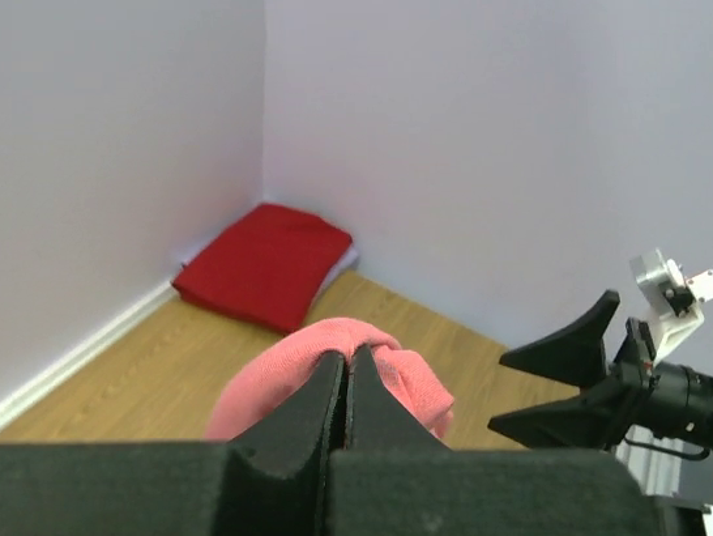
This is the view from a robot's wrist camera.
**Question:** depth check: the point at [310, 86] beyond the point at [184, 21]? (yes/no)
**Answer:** Yes.

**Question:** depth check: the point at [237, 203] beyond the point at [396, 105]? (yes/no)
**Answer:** Yes.

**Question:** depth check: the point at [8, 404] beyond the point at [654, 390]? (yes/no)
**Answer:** Yes.

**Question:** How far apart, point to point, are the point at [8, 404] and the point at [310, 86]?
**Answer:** 63 cm.

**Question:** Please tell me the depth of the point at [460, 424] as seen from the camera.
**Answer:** 73 cm.

